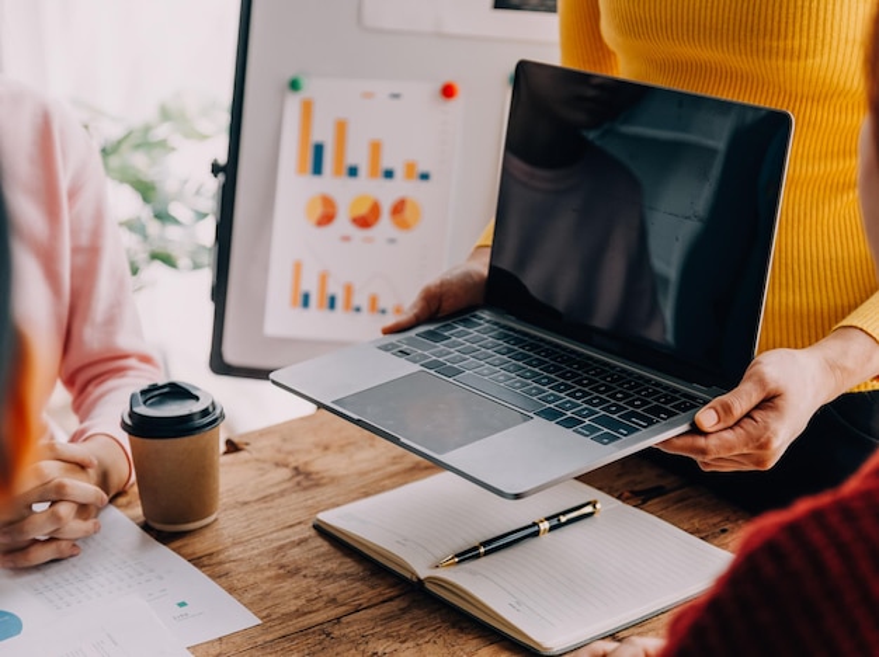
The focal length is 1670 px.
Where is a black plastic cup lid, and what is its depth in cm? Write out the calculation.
Location: (172, 410)
Edges: (122, 414), (222, 407)
Size in pixels = sqrt((222 - 122)**2 + (414 - 407)**2) = 100 px
True size ~ 7.1 cm
Depth = focal length * true size / size in pixels = 1670 * 7.1 / 100 = 118.6 cm
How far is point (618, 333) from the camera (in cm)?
122.3
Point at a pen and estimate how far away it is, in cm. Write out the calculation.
Location: (523, 534)
Edges: (434, 566), (600, 504)
Size in pixels = sqrt((600 - 434)**2 + (566 - 504)**2) = 177 px
True size ~ 12.6 cm
Depth = focal length * true size / size in pixels = 1670 * 12.6 / 177 = 118.9 cm
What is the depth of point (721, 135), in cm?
113.8
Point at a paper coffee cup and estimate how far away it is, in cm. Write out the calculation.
Location: (176, 454)
Edges: (167, 382), (183, 531)
Size in pixels = sqrt((183 - 167)**2 + (531 - 382)**2) = 150 px
True size ~ 10.6 cm
Depth = focal length * true size / size in pixels = 1670 * 10.6 / 150 = 118.0 cm
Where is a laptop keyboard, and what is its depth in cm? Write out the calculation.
Location: (544, 378)
Edges: (381, 344), (704, 403)
Size in pixels = sqrt((704 - 381)**2 + (403 - 344)**2) = 328 px
True size ~ 23.5 cm
Depth = focal length * true size / size in pixels = 1670 * 23.5 / 328 = 119.6 cm
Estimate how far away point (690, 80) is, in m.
1.310
